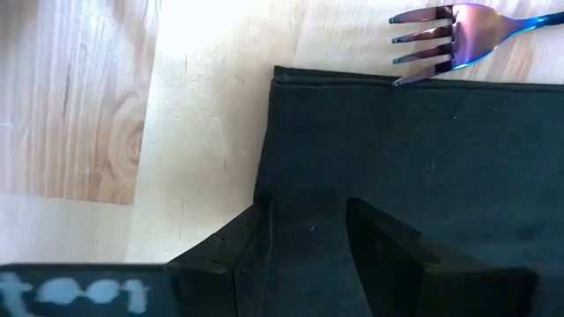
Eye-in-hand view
Question: With pixel columns counted from the left edge, is the centre column minus the fork at 478,29's column negative or positive?
a. negative b. positive
Answer: a

Question: Swinging the camera to the right, is the black napkin at 441,149 lost from view earlier or later than the middle of the current shot?
a. later b. earlier
Answer: a

Question: Does the left half of the photo contain less or more of the fork at 478,29 than the right half?
a. more b. less
Answer: b

